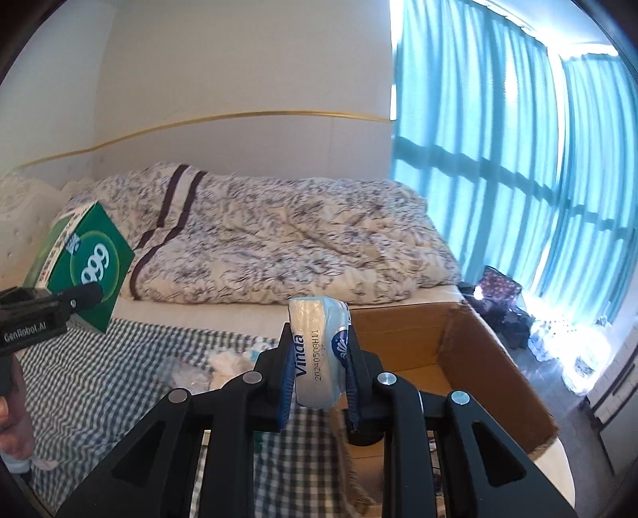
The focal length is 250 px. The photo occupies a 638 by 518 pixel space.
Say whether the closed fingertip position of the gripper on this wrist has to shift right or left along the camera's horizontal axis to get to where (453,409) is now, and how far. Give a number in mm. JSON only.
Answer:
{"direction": "right", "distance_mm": 39}

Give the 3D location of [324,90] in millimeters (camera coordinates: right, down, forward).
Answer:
(30, -926, 1040)

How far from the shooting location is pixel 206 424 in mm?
61

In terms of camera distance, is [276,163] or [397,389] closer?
[397,389]

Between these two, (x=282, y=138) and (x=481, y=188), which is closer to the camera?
(x=282, y=138)

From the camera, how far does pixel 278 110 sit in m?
1.087

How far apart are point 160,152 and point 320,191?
3.544 ft

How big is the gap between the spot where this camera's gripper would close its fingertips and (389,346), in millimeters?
285

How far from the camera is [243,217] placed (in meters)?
0.846

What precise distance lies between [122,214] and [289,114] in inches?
36.87

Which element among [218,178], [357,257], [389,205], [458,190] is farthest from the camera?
[458,190]

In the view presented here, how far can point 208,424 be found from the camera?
0.061 meters

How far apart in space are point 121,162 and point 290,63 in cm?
123.2

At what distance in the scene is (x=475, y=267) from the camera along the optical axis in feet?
5.287

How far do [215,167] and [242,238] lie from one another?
684 mm

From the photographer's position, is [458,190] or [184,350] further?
[458,190]

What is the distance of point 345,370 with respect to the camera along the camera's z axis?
97 millimetres

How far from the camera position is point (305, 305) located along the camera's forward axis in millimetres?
107

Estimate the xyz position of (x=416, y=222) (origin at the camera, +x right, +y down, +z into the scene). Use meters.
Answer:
(0.315, -0.148, 0.745)

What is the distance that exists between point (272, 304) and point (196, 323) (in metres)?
0.198

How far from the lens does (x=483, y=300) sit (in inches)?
59.24

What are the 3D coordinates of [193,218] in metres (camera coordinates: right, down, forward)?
(-0.494, -0.195, 0.877)

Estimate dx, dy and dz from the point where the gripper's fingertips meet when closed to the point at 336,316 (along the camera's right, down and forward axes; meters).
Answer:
(0.007, -0.015, -0.022)

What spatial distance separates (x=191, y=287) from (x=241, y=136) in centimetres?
94.0

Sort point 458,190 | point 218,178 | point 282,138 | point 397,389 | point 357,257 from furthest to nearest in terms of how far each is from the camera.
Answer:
point 458,190 > point 282,138 > point 218,178 > point 357,257 > point 397,389

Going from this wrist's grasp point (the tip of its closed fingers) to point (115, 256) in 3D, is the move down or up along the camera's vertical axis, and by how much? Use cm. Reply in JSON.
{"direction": "up", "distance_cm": 4.7}

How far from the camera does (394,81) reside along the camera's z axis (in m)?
1.042
